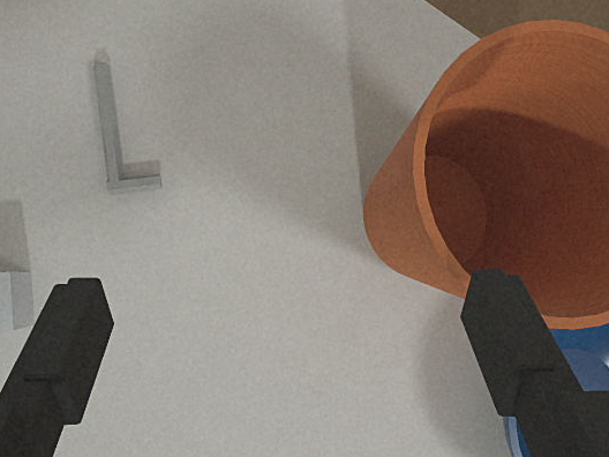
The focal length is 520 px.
**For this image, determine the depth of the cup near (528, 174). Report lengths in centimeters. Reply in plain English.**
From the viewpoint of this photo, the cup near (528, 174) is 20.7 cm away.

**Point (514, 226) closer than 35 cm to the lens? True or false?**
true

**Let me know the depth of the hex key near (112, 140). Report lengths in centimeters. Reply in plain English.**
The camera sees the hex key near (112, 140) at a depth of 21.1 cm.

**Point (564, 7): how much farther than point (282, 406)? Report lengths in centimeters. Reply in plain English.**
The distance from the camera to point (564, 7) minus the distance to point (282, 406) comes out to 3.9 cm.

**is point (488, 55) more distant from the lens than point (114, 79)
True or false?**
false

**what depth is point (520, 222) at
Report lengths in centimeters. Reply in plain English.**
The depth of point (520, 222) is 21.3 cm.

**Along the viewing direction, how far away is point (377, 166)? Report lengths in centimeters. Reply in plain English.**
The distance between the lens and point (377, 166) is 23.4 cm.

